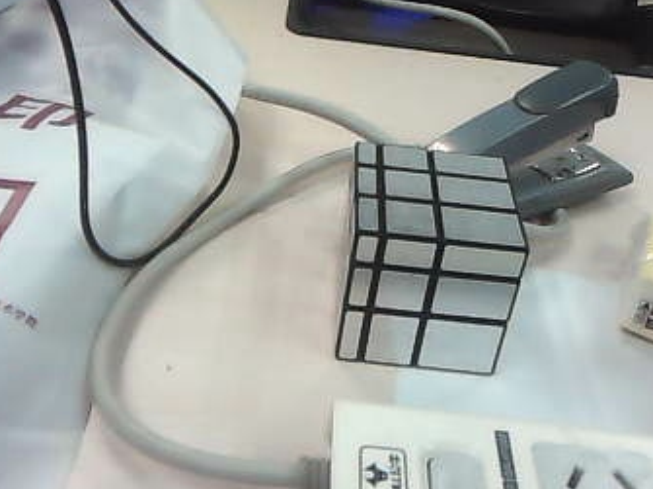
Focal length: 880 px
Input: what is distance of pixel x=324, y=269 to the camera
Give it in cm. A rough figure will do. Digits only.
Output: 36
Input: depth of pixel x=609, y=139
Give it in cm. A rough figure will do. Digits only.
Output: 47
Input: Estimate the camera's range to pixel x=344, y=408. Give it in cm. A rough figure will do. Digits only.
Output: 25
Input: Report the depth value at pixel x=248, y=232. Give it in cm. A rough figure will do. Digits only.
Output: 37
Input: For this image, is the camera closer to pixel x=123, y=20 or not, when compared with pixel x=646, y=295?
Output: no
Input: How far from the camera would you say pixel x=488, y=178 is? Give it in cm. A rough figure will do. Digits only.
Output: 32
